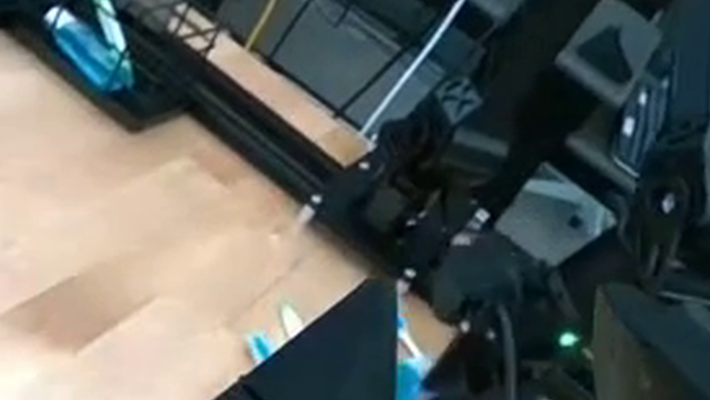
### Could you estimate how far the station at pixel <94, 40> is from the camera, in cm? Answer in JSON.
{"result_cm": 74.9}

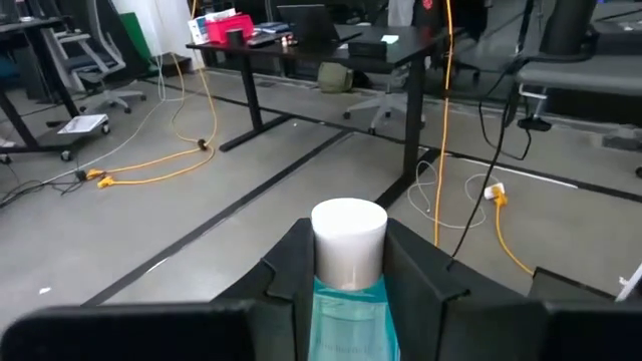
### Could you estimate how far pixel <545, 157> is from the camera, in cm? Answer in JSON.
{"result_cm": 202.7}

